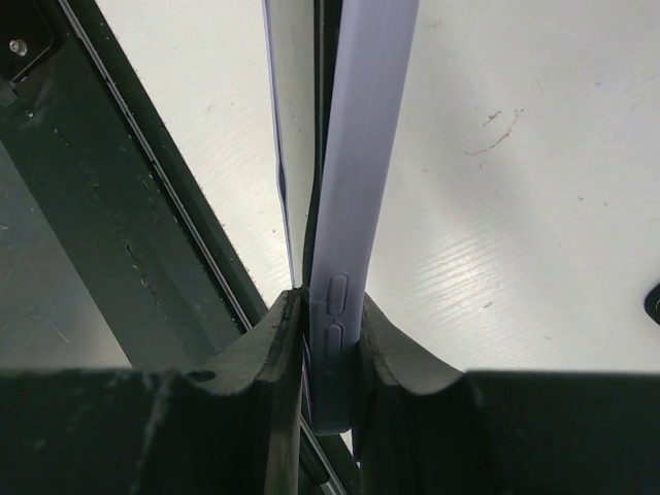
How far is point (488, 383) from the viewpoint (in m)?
0.03

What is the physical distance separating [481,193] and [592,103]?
93 mm

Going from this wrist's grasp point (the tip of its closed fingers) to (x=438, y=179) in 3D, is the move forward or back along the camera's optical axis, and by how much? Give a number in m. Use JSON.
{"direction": "forward", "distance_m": 0.154}

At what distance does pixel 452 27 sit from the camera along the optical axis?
0.28 m

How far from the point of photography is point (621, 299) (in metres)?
0.29

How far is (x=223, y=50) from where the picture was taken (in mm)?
323

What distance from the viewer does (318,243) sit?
8.4 cm

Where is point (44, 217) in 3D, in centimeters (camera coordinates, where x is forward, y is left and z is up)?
(39.3, 28.4, 3.3)

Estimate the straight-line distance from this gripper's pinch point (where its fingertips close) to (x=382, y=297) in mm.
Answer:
187

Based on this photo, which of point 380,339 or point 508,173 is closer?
point 380,339

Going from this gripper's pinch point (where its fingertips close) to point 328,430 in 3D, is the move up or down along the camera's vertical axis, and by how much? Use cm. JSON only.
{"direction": "down", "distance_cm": 3.3}

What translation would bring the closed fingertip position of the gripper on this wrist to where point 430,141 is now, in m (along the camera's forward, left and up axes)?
(0.151, -0.075, 0.099)

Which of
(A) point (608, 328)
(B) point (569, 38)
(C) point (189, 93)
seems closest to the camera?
(B) point (569, 38)

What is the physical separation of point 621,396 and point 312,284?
0.207ft

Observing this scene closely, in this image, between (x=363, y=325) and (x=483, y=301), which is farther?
(x=483, y=301)

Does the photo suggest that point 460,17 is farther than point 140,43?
No

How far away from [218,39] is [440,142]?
197 millimetres

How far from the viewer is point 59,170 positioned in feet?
1.24

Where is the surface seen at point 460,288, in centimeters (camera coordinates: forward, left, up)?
(31.4, -10.1, -3.0)

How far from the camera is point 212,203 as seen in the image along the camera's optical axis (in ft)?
1.14

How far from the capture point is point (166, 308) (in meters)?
0.38

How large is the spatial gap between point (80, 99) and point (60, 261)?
0.523 feet

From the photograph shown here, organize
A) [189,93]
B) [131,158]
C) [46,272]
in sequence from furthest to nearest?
[46,272]
[131,158]
[189,93]

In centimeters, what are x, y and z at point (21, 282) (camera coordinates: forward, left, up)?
(41.6, 32.5, -3.3)

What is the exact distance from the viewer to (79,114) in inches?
14.28

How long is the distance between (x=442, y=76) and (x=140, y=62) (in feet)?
0.83

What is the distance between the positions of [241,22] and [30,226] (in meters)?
0.29
